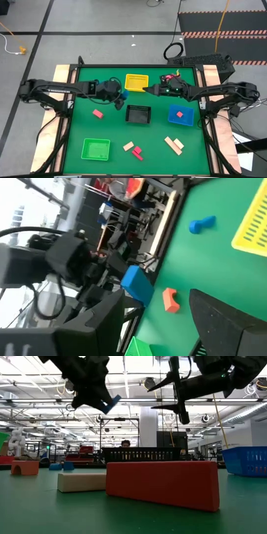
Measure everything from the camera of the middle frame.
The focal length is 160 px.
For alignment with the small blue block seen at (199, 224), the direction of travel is right.
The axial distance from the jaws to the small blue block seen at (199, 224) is 349 mm.
